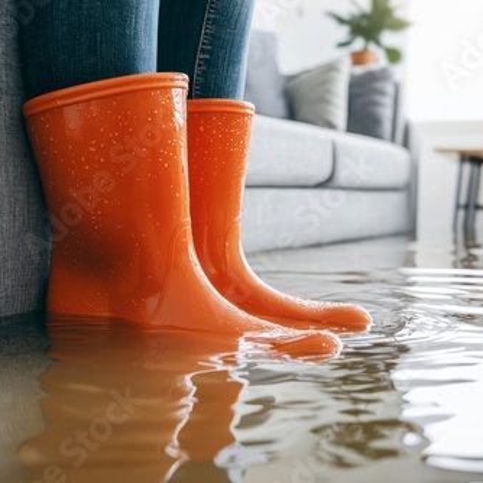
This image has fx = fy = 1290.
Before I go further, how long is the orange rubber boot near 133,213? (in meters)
0.33 m, roughly.
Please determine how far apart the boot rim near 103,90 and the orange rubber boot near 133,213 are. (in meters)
My estimate is 0.13 m.
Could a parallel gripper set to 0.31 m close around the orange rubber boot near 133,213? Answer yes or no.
yes
